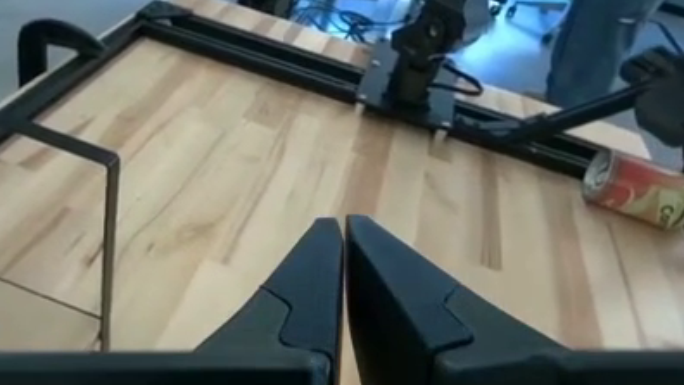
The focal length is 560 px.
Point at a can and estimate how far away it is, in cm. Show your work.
Position in the image: (631, 187)
Endpoints: (632, 216), (651, 162)
Apparent span = √((651 − 632)² + (216 − 162)²) = 57 px
Real span ≈ 6.5 cm
Depth = focal length × real span / apparent span = 560 × 6.5 / 57 = 63.9 cm
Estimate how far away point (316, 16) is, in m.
2.948
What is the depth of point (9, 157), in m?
0.520
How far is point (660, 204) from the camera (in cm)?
62.2
